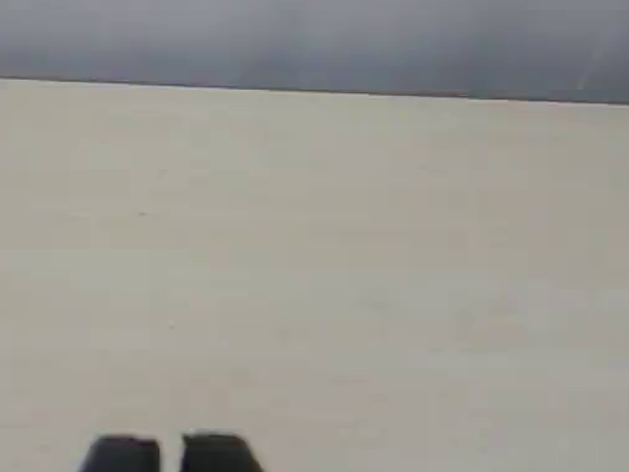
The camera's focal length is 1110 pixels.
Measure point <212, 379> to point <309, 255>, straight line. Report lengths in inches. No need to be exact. about 4 inches
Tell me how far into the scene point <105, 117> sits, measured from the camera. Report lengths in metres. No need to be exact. about 0.64 metres
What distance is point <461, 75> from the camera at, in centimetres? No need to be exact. about 74 centimetres
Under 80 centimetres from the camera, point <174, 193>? yes
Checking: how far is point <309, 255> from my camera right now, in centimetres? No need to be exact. about 53 centimetres
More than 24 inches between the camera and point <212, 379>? no
